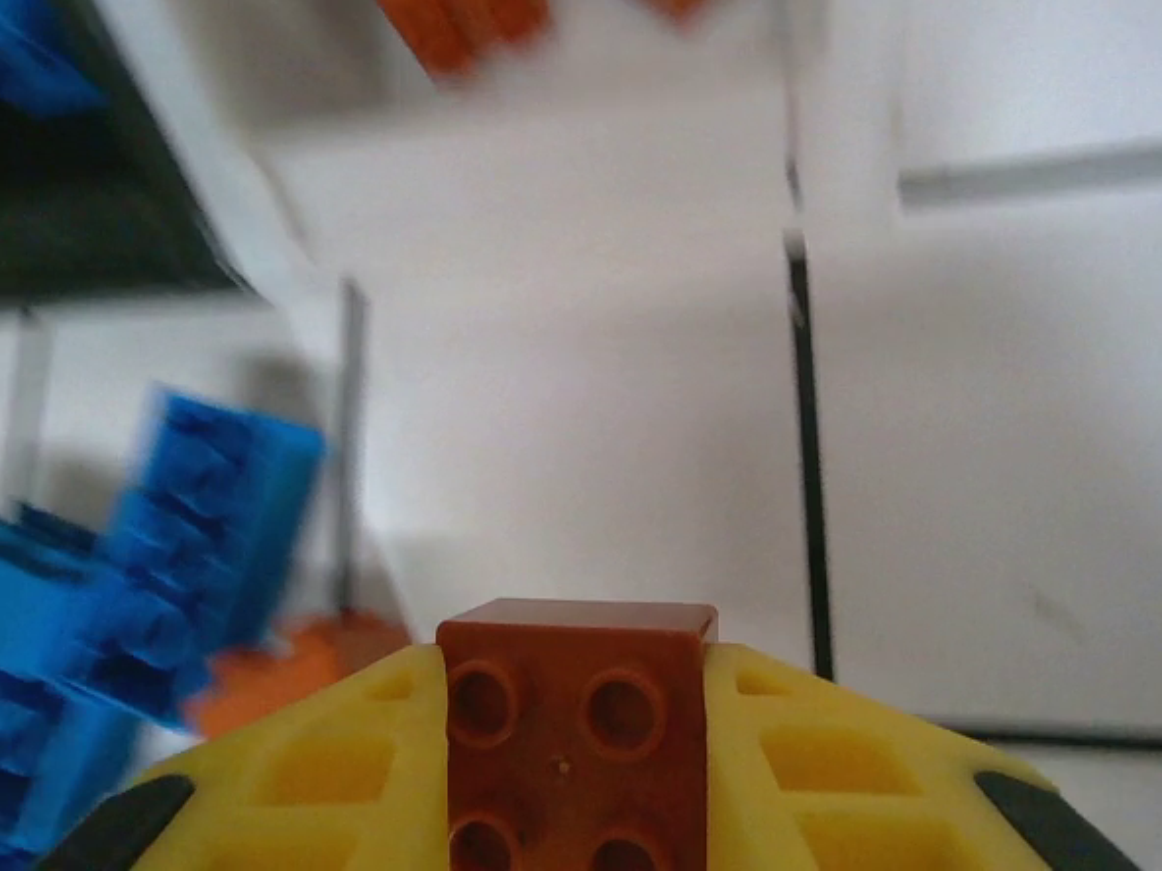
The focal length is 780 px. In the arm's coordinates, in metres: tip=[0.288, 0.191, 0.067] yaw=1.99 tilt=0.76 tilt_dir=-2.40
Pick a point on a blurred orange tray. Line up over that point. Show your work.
Blurred orange tray: pixel (521, 165)
Spot straight below the gripper: (573, 694)
Offset right in the image ≈ -0.014 m
Offset up in the image ≈ 0.085 m
Image right, in the arm's axes = (cos(yaw), sin(yaw)) = (cos(1.99), sin(1.99)) = (-0.407, 0.913)
Image up, in the arm's axes = (-sin(yaw), cos(yaw)) = (-0.913, -0.407)
Move = offset right × image right + offset up × image up = -0.014 × (-0.407, 0.913) + 0.085 × (-0.913, -0.407) = (-0.072, -0.047) m
Target = tip + move = (0.288, 0.191) + (-0.072, -0.047) = (0.216, 0.144) m
Length of the move = √((-0.072)² + (-0.047)²) = 0.086 m
Lined up already (within 0.02 m)? 0.086 ≥ 0.02, so no
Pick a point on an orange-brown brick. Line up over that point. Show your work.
Orange-brown brick: pixel (578, 705)
Spot straight below the gripper: (573, 694)
Offset right in the image ≈ 0.004 m
Offset up in the image ≈ 0.000 m
Image right, in the arm's axes = (cos(yaw), sin(yaw)) = (cos(1.99), sin(1.99)) = (-0.407, 0.913)
Image up, in the arm's axes = (-sin(yaw), cos(yaw)) = (-0.913, -0.407)
Move = offset right × image right + offset up × image up = 0.004 × (-0.407, 0.913) + 0.000 × (-0.913, -0.407) = (-0.002, 0.004) m
Target = tip + move = (0.288, 0.191) + (-0.002, 0.004) = (0.286, 0.195) m
Length of the move = √((-0.002)² + 0.004²) = 0.004 m
Lined up already (within 0.02 m)? 0.004 < 0.02, so yes
